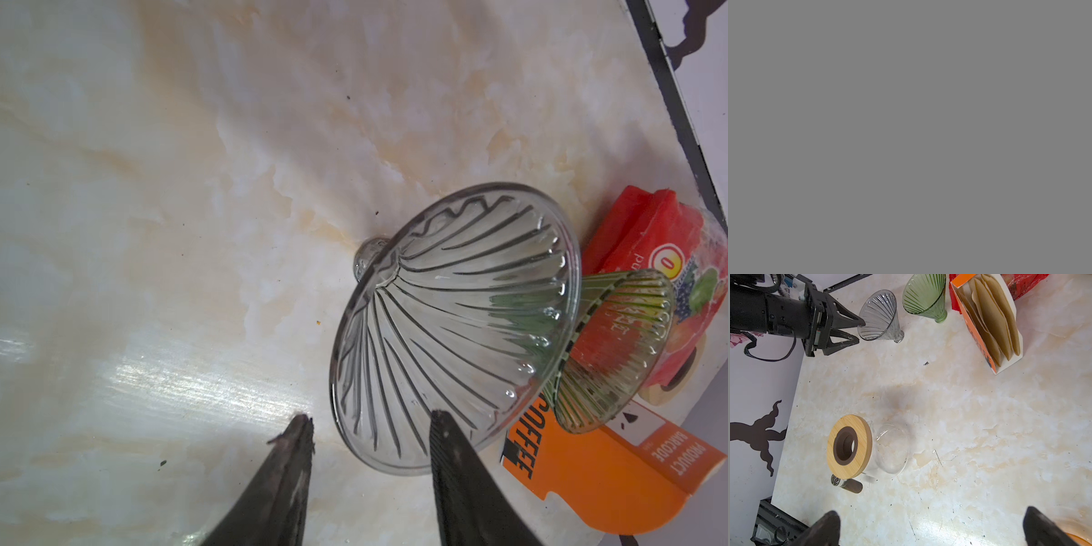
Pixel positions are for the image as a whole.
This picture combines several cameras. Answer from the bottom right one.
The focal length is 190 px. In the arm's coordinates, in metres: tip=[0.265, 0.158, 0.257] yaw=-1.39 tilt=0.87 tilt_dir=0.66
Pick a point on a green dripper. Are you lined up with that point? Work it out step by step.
Green dripper: pixel (925, 290)
Going straight down, the gripper lands at: (1002, 483)
Offset right in the image: about -0.101 m
Offset up in the image: about 0.348 m
Image right, in the arm's axes = (cos(yaw), sin(yaw)) = (cos(-1.39), sin(-1.39)) = (0.180, -0.984)
Image up, in the arm's axes = (-sin(yaw), cos(yaw)) = (0.984, 0.180)
Move = offset right * image right + offset up * image up = -0.101 * (0.180, -0.984) + 0.348 * (0.984, 0.180) = (0.324, 0.162) m
Goal = tip + move = (0.265, 0.158) + (0.324, 0.162) = (0.589, 0.320) m
Length of the move = sqrt(0.324^2 + 0.162^2) = 0.362 m
Lined up (within 0.02 m)? 0.362 >= 0.02, so no
